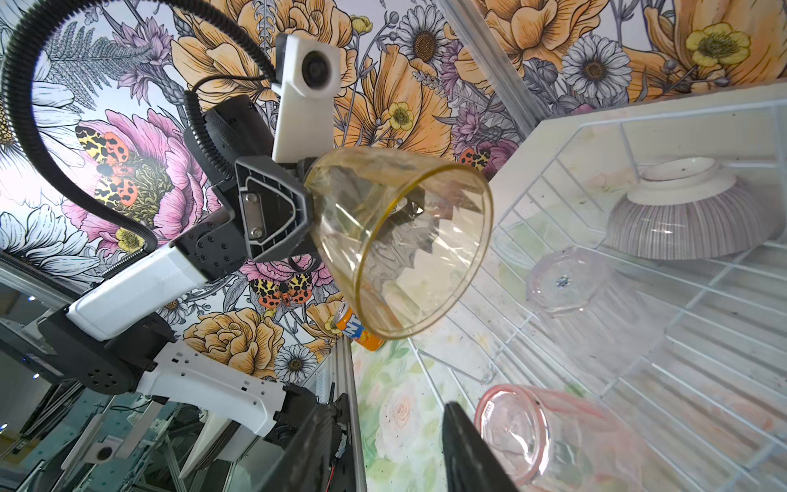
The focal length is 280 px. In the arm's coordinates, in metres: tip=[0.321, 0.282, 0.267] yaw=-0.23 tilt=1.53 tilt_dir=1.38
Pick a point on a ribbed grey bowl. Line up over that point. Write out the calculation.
Ribbed grey bowl: pixel (701, 221)
Where the gripper would land: below the picture
Gap right in the picture ≈ 0.188 m
Gap up in the picture ≈ 0.154 m
Picture right, in the arm's axes = (cos(yaw), sin(yaw)) = (cos(-0.23), sin(-0.23)) = (0.974, -0.228)
Picture up, in the arm's axes = (-sin(yaw), cos(yaw)) = (0.228, 0.974)
Move = gap right × picture right + gap up × picture up = 0.188 × (0.974, -0.228) + 0.154 × (0.228, 0.974) = (0.218, 0.107) m
Goal = tip + move = (0.321, 0.282) + (0.218, 0.107) = (0.539, 0.389) m
Distance to move = √(0.218² + 0.107²) = 0.243 m
Lined up before moving (within 0.02 m)? 0.243 ≥ 0.02, so no
